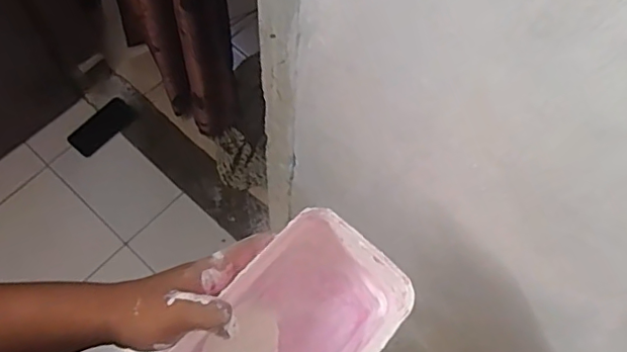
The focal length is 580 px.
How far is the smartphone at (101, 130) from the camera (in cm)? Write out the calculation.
Edge pixels: (75, 148), (128, 104)
Physical size across the view ≈ 18.1 cm
Size in the image = √((128 - 75)² + (148 - 104)²) = 69 px
Depth = focal length × physical size / size in the image = 580 × 18.1 / 69 = 152.1 cm
